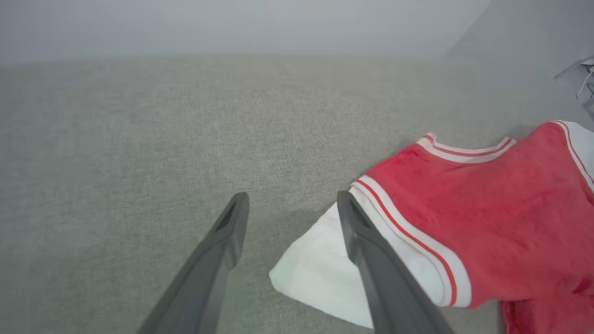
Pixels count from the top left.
camera-to-spot at pixel (393, 129) distance	25.9 centimetres
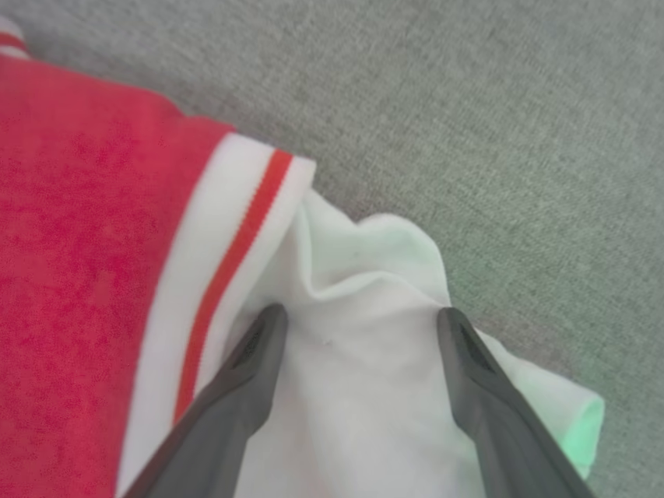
camera-to-spot at pixel (402, 261) distance	10.1 centimetres
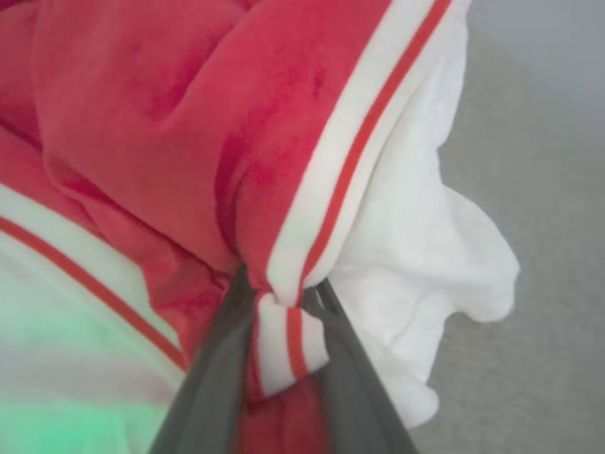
camera-to-spot at pixel (561, 311) distance	18.0 centimetres
